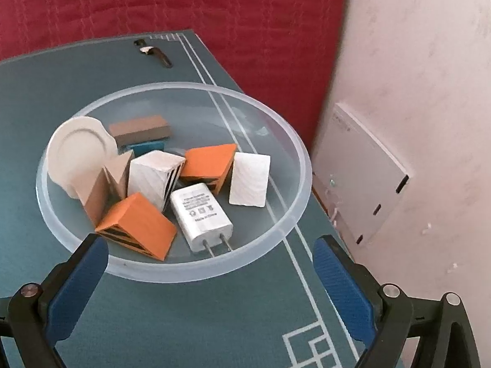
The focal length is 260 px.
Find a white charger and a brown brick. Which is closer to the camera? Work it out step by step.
White charger: at (202, 215), depth ≈ 16.6 cm
Brown brick: at (140, 128), depth ≈ 24.7 cm
Depths: 16.6 < 24.7
Closer to the camera: white charger
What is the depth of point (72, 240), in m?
0.13
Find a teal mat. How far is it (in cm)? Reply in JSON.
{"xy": [167, 317], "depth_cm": 13.6}
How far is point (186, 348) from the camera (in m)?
0.12
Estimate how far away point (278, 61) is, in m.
0.73
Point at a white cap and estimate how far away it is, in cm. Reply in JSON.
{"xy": [80, 155], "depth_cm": 18.4}
